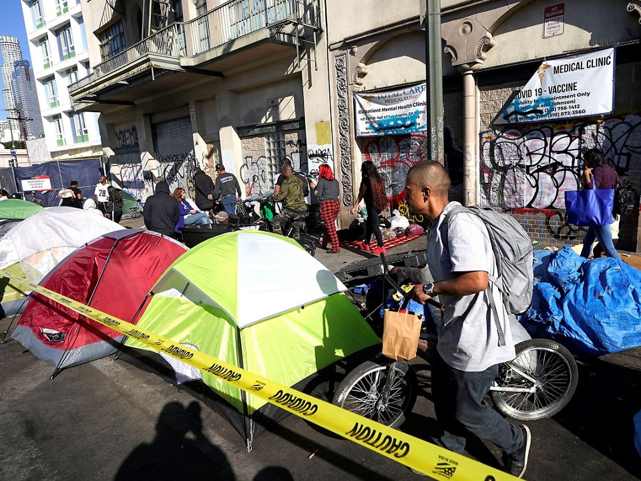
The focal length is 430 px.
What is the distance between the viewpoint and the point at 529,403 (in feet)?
10.5

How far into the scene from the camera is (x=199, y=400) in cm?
388

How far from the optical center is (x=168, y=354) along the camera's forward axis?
129 inches

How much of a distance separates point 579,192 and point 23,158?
6349 cm

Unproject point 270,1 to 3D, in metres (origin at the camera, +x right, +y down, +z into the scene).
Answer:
(-1.38, -6.71, 12.14)

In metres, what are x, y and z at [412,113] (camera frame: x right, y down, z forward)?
(2.13, -2.91, 9.64)

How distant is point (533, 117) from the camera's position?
7.79 m

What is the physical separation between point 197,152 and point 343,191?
726 centimetres

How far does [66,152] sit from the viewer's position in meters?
33.0

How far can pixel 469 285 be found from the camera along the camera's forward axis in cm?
209

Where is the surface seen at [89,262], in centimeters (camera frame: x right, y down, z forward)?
(-277, 26, 541)

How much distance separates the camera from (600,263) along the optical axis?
403cm

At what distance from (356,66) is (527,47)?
4.11 metres

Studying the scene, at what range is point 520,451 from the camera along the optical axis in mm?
2492

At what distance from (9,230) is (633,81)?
35.1 ft

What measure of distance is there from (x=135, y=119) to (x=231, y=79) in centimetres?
826

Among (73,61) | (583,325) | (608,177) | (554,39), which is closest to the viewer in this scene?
(583,325)

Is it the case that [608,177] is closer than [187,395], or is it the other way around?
[187,395]

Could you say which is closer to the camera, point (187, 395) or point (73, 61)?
point (187, 395)

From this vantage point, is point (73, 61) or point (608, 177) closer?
point (608, 177)

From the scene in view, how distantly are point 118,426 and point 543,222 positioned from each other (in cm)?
776

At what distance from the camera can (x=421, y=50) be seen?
30.6ft

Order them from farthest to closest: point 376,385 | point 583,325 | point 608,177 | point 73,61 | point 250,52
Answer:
1. point 73,61
2. point 250,52
3. point 608,177
4. point 583,325
5. point 376,385
